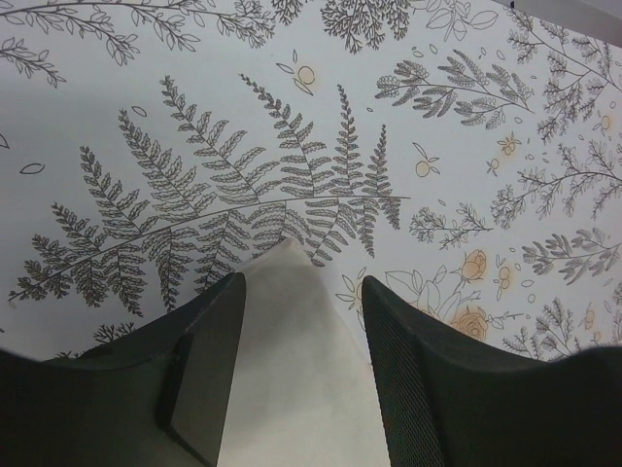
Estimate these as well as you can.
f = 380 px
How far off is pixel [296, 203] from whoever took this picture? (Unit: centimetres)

16.1

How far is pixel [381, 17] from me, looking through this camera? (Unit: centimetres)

16.9

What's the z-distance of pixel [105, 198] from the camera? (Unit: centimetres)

13.0

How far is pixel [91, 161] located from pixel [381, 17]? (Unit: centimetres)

13.5

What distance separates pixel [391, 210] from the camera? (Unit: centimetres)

18.2

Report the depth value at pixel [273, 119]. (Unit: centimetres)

15.3

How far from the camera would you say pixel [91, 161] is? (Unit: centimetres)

12.8

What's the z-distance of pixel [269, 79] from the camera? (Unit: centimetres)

15.1

